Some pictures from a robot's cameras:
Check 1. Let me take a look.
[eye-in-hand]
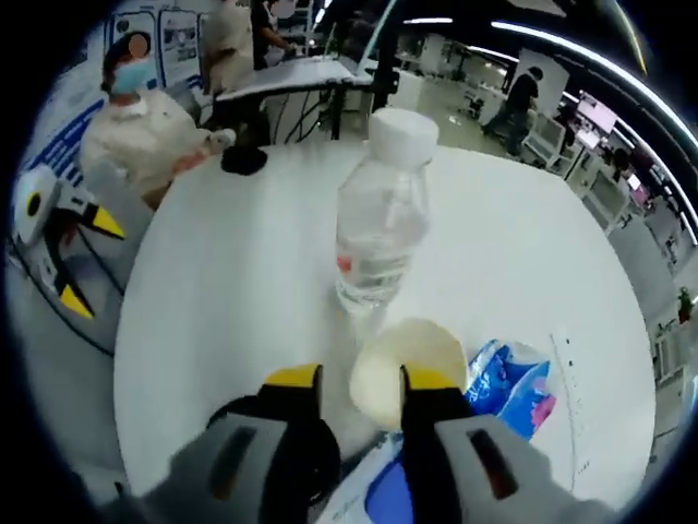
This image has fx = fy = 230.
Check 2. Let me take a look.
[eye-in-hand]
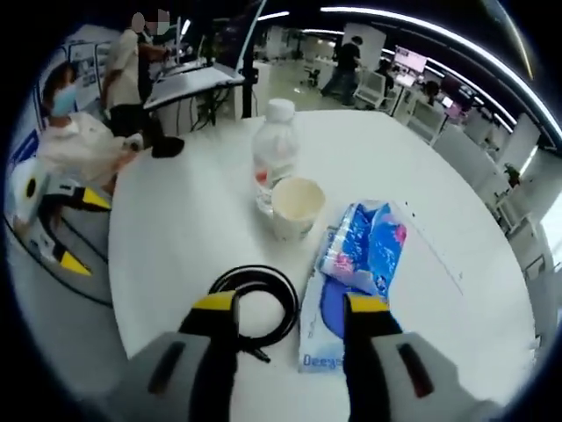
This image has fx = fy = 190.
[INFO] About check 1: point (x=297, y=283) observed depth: 23.0 cm.
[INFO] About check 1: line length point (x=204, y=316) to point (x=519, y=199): 57.5 cm.
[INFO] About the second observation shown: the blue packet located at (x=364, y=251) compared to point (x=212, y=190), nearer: The blue packet located at (x=364, y=251).
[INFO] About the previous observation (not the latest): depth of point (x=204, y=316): 19.5 cm.
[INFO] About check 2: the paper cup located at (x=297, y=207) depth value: 24.1 cm.
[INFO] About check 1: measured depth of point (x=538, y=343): 21.3 cm.
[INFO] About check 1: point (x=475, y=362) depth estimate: 17.1 cm.
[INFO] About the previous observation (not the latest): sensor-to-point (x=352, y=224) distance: 12.7 cm.
